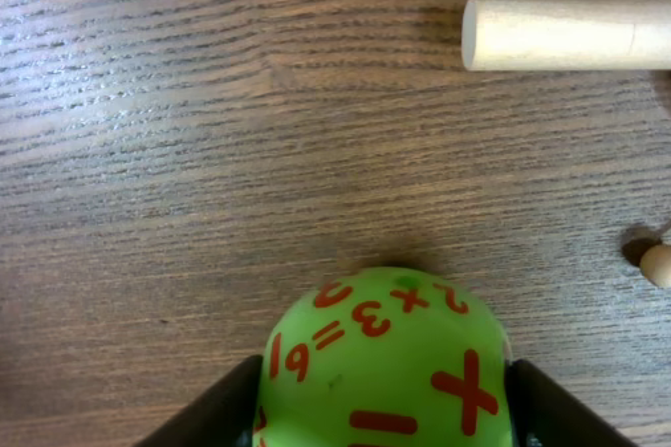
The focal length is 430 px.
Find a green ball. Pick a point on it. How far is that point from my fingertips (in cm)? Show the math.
Where the fingertips would meet: pixel (395, 376), depth ≈ 9.5 cm
Green ball: pixel (387, 350), depth ≈ 7.6 cm
Forward = object depth - fingertip depth = 7.6 - 9.5 = -1.9 cm
Right of the fingertips ≈ -0.1 cm
Down from the fingertips ≈ -1.2 cm
Total distance = sqrt(forward^2 + right^2 + down^2) = sqrt((-1.9)^2 + (-0.1)^2 + (-1.2)^2) = 2.2 cm
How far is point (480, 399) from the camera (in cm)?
7.4
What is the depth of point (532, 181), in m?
0.115
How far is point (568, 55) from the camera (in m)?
0.090
